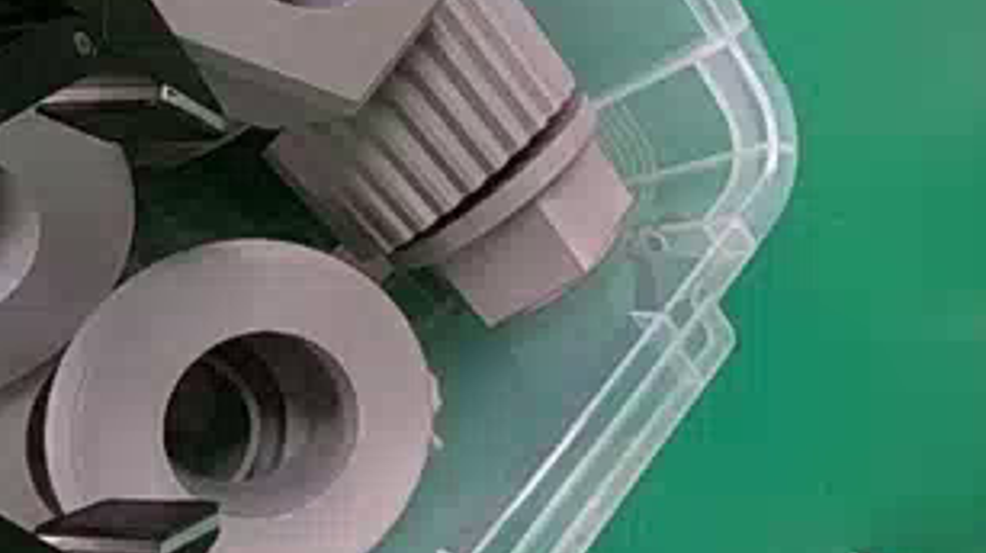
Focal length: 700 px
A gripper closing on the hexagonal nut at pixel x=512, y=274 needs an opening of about 34 mm.
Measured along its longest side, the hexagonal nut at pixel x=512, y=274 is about 73 mm.
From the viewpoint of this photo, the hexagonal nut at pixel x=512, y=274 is 251 mm away.
